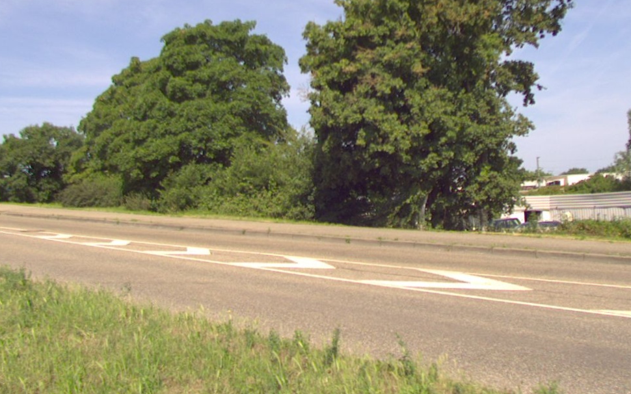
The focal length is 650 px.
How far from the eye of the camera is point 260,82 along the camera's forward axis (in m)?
33.5

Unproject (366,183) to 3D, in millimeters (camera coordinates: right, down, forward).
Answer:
(2045, -550, 25788)

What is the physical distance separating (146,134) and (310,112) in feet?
37.4

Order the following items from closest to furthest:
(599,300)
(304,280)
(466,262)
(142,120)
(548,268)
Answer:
(599,300) → (304,280) → (548,268) → (466,262) → (142,120)

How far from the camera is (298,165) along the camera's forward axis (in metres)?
24.2

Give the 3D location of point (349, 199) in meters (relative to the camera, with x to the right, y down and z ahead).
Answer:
(1.26, 0.11, 24.36)

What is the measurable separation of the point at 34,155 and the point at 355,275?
4537 centimetres

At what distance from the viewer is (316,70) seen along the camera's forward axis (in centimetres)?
2370

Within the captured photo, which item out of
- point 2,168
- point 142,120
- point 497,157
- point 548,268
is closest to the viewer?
point 548,268

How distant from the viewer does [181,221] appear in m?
23.2

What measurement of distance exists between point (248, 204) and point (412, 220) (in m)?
7.38

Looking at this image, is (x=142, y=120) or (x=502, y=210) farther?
(x=142, y=120)

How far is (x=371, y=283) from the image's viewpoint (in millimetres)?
9344

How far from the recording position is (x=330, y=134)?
20.2 meters

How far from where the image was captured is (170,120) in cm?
3286

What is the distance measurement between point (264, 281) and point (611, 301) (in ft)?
15.5

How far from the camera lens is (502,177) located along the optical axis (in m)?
21.0

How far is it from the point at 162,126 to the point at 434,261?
2263cm

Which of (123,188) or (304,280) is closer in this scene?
(304,280)

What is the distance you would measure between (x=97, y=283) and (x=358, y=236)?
894 centimetres

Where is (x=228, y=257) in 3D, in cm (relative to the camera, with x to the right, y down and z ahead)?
(-172, 116, 1290)

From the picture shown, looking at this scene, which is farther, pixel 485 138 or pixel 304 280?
pixel 485 138

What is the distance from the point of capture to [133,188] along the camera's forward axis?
117ft
